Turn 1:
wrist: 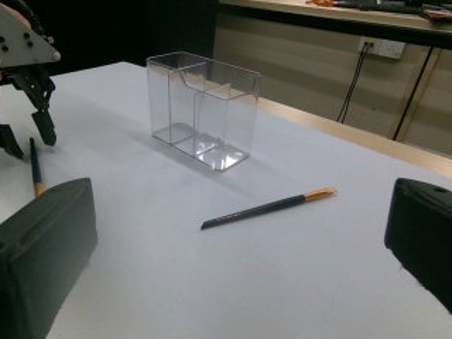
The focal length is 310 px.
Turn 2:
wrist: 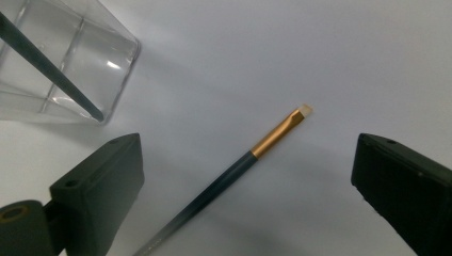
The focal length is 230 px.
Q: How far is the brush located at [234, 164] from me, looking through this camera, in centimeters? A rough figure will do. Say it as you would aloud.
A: thirteen centimetres
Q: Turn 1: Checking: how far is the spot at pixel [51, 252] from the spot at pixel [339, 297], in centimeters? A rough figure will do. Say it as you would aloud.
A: twenty-one centimetres
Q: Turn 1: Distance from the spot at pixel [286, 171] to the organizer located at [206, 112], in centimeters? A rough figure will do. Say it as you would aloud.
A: eleven centimetres
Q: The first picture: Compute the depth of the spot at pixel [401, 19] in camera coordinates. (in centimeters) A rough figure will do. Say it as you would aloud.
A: one hundred nineteen centimetres
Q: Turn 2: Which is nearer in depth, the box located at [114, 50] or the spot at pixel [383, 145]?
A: the spot at pixel [383, 145]
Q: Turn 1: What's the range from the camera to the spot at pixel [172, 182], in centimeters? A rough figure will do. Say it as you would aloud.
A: thirty-two centimetres
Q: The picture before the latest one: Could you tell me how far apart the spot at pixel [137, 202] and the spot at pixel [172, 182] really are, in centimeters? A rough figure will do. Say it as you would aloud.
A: five centimetres
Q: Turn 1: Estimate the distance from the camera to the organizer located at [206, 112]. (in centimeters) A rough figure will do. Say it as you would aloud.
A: thirty-two centimetres
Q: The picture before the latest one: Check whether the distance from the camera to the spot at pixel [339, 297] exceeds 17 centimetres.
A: yes
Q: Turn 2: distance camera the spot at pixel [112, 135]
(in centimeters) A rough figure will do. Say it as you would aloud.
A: fourteen centimetres
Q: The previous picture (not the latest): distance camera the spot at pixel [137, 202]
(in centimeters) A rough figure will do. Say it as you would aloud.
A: twenty-nine centimetres
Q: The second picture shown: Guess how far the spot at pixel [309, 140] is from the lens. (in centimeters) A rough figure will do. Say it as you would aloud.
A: thirteen centimetres
